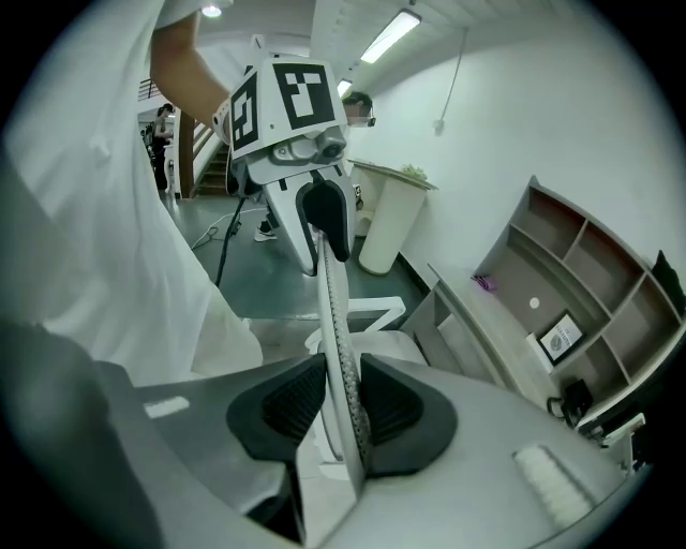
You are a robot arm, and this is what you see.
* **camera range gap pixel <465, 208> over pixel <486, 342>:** 47.8 centimetres
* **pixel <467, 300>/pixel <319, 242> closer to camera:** pixel <319, 242>
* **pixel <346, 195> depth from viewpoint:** 17.3 centimetres
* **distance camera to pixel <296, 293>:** 97.0 centimetres
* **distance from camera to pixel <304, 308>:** 90.7 centimetres
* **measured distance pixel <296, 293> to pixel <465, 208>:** 125.0 centimetres
